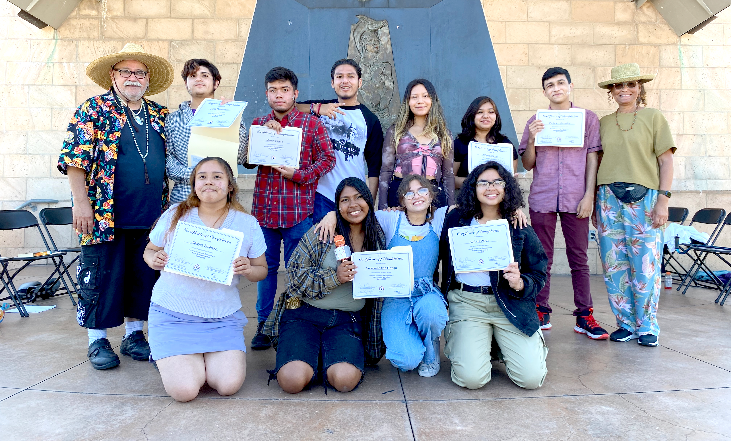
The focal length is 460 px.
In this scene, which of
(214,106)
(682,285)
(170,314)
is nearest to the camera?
(170,314)

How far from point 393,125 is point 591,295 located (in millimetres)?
3595

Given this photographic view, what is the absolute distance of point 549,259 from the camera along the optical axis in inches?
142

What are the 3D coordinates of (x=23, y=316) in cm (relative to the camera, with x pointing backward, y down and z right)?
(-438, 92, -326)

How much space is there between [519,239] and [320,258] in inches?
49.3

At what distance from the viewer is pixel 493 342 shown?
9.82 feet

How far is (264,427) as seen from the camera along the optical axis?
214 cm

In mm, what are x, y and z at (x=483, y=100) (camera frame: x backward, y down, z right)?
(-3635, -946, 934)

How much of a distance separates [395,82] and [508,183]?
170 inches

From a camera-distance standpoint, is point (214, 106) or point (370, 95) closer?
point (214, 106)

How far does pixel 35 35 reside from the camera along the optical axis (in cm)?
692

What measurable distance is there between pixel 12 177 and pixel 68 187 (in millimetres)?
859

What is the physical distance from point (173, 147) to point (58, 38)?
5324mm

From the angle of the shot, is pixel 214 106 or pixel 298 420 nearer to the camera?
pixel 298 420

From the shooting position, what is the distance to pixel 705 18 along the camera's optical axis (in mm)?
6668

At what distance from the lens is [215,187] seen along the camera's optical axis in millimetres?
2711

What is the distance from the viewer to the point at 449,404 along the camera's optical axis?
2.42 metres

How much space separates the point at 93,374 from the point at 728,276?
23.9 feet

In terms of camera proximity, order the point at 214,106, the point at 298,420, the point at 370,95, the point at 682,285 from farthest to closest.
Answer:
the point at 370,95, the point at 682,285, the point at 214,106, the point at 298,420

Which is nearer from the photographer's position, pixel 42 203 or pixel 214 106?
pixel 214 106

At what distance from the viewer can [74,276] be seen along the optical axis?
666cm

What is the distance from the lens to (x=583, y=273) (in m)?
3.73

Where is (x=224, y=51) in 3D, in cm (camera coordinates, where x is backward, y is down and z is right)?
(-695, -256, -213)
